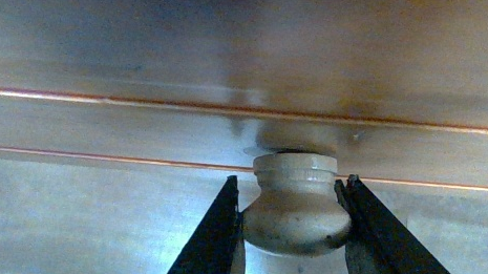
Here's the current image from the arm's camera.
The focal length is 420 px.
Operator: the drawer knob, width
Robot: Approx. 0.7 inches.
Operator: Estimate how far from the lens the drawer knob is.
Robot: Approx. 3.2 inches.
